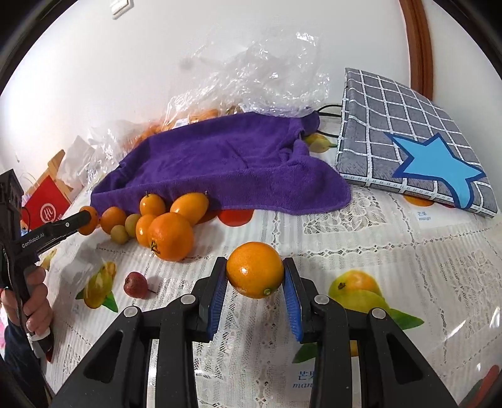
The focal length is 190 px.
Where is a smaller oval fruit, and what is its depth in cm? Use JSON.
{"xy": [192, 206], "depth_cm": 17.9}
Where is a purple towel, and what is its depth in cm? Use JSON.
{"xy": [250, 160], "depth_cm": 24.7}
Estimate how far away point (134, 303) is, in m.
0.14
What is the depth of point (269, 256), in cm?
10.6
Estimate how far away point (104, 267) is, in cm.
17.2
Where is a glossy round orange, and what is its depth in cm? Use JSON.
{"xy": [255, 268], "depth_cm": 10.1}
